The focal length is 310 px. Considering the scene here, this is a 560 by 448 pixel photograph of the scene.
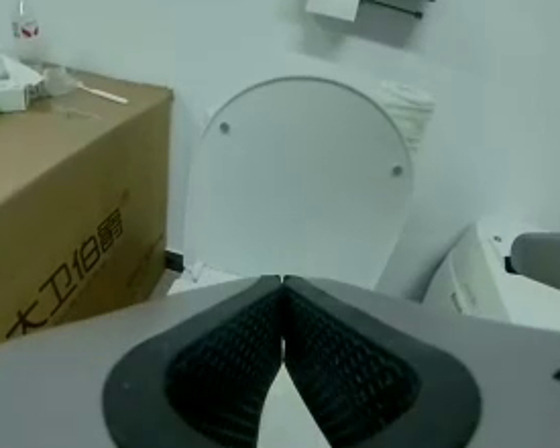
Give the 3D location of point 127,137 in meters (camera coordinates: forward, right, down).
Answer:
(0.572, -0.314, -0.162)

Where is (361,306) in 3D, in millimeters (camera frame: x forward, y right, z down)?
(97, 25, 26)

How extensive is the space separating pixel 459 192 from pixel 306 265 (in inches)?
20.86

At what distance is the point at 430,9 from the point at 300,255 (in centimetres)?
59.2

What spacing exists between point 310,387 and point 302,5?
68.5 cm

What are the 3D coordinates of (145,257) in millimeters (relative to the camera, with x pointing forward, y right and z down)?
(874, -381, 110)

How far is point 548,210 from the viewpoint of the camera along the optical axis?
2.687 ft

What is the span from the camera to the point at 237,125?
0.448 metres

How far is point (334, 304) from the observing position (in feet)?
0.323

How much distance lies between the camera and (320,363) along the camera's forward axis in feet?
0.332

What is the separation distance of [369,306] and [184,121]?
2.555 ft

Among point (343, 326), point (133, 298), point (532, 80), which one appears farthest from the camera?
point (133, 298)

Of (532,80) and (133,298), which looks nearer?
(532,80)

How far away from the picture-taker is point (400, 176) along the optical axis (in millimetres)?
460

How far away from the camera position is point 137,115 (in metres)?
0.581

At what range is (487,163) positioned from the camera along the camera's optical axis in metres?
0.741

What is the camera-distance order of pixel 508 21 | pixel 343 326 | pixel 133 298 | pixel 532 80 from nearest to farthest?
pixel 343 326, pixel 508 21, pixel 532 80, pixel 133 298

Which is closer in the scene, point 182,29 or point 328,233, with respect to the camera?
point 328,233

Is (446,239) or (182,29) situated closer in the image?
(182,29)

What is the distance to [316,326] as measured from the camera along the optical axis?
0.329 feet

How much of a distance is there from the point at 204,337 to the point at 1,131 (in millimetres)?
604

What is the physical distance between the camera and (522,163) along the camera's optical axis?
2.398ft

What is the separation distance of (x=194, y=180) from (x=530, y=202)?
950 millimetres
